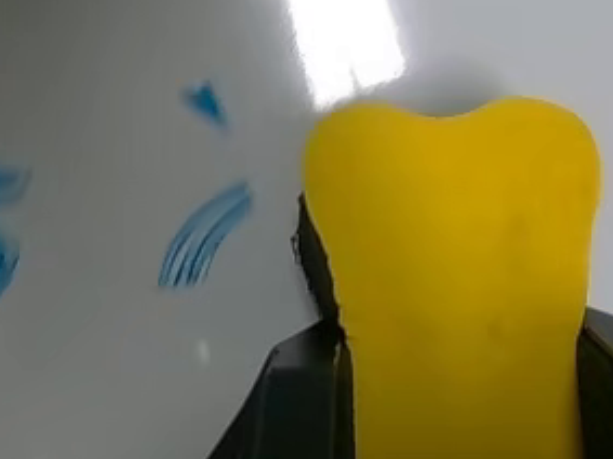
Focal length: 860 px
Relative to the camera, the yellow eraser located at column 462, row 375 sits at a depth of 0.084 meters.
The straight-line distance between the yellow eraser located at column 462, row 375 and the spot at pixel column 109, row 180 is 0.057 meters.
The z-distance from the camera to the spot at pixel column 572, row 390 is 0.084 meters.
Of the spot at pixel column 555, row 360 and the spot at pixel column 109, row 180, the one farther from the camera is the spot at pixel column 109, row 180.
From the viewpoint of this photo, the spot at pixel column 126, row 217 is 0.116 meters away.
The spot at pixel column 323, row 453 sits 0.070 meters from the camera.
